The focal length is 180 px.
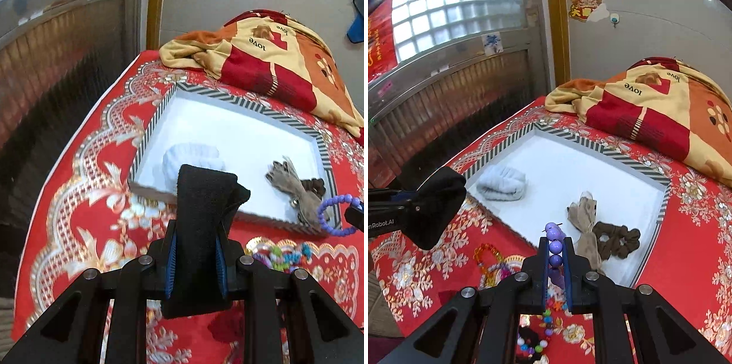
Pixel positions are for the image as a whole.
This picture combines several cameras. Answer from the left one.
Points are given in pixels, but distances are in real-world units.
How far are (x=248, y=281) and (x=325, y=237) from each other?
0.910 feet

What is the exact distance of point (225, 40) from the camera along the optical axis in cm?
35.8

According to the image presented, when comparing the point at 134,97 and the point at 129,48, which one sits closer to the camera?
the point at 134,97

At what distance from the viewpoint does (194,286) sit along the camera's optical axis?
9.1 centimetres

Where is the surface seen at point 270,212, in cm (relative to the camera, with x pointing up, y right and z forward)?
(-4.4, 12.9, 24.2)

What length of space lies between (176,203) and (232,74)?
34.1 centimetres

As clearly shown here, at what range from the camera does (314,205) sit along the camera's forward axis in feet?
0.697

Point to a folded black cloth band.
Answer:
(206, 197)

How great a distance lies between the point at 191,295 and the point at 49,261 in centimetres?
20.7

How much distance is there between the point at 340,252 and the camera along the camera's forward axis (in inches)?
8.56

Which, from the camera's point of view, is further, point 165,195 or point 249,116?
point 249,116

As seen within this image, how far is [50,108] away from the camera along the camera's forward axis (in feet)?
0.978

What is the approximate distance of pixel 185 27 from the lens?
1.882 feet

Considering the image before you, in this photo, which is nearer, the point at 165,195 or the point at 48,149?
the point at 165,195

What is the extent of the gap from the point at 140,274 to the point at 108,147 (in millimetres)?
243

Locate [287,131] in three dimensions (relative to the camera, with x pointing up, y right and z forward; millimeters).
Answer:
(110, 224, 334)

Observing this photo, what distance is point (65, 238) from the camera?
0.645 feet

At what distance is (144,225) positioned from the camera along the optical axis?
0.718 ft
